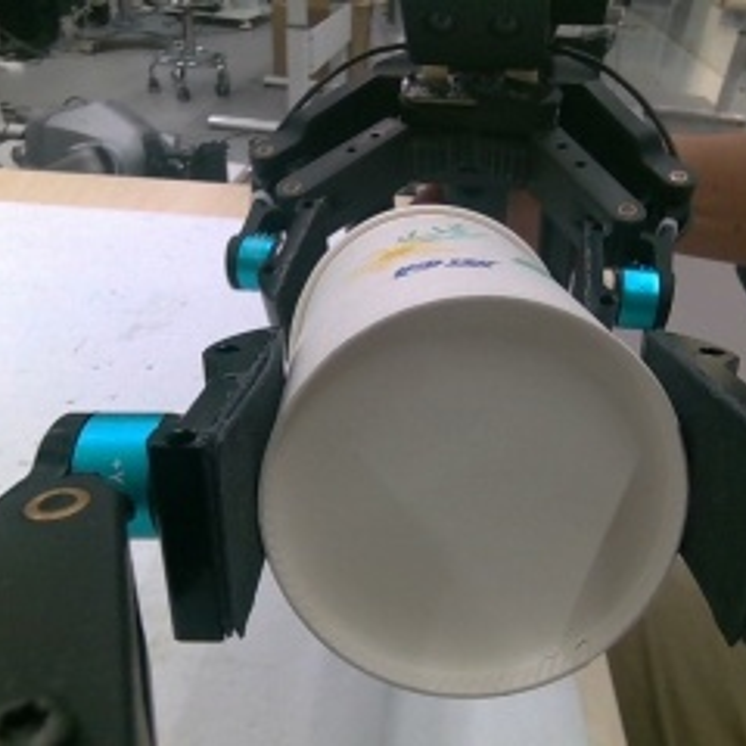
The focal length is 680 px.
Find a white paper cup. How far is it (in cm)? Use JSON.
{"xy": [470, 489], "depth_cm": 8.4}
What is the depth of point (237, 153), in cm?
233.0
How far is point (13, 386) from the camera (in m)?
0.329
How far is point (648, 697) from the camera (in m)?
0.323
